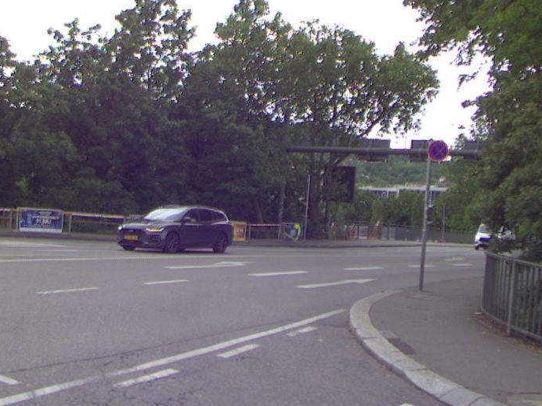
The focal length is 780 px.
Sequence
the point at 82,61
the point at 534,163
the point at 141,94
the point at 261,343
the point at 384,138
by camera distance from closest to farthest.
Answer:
1. the point at 261,343
2. the point at 534,163
3. the point at 82,61
4. the point at 141,94
5. the point at 384,138

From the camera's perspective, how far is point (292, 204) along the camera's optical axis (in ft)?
165

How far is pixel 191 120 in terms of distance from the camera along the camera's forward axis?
4692 centimetres

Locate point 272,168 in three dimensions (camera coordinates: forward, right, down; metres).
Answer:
(44.45, -0.04, -1.88)

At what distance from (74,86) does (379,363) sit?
109 ft

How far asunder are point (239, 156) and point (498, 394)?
3543cm

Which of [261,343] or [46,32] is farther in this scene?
[46,32]

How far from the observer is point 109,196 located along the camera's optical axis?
122 ft

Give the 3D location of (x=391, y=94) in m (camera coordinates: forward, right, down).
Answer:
(49.06, 7.22, -6.44)

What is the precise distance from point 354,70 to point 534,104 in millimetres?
38580

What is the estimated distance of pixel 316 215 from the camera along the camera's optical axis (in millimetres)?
51378

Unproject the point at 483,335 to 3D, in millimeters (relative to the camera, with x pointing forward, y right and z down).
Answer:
(10459, 2708, 1650)

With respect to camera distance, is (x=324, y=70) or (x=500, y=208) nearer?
(x=500, y=208)

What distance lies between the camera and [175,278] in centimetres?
1487

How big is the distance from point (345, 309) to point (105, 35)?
3357 centimetres

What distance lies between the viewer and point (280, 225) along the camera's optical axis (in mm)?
47617

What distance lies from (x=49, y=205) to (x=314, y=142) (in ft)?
67.5

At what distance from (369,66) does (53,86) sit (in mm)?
20234

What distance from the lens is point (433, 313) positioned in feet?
40.6

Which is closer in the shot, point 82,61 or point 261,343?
point 261,343

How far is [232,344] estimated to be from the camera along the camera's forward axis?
8626 millimetres

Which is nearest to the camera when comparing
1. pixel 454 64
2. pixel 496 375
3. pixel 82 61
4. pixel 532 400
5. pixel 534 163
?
pixel 532 400

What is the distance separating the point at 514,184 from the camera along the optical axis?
10837 millimetres
